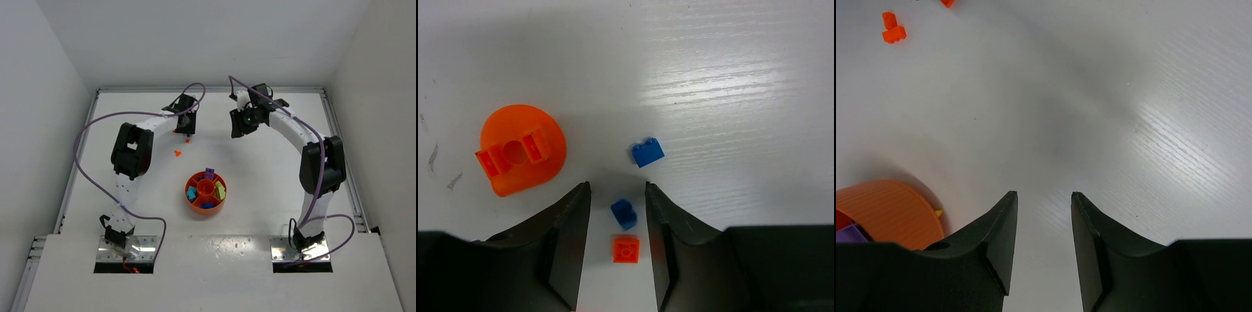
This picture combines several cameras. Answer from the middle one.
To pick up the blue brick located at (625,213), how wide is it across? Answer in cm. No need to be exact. 1 cm
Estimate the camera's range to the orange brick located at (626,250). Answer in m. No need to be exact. 0.16 m.
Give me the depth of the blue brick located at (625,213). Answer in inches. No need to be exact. 6 in, roughly.
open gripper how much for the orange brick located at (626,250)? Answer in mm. Just about 17 mm.
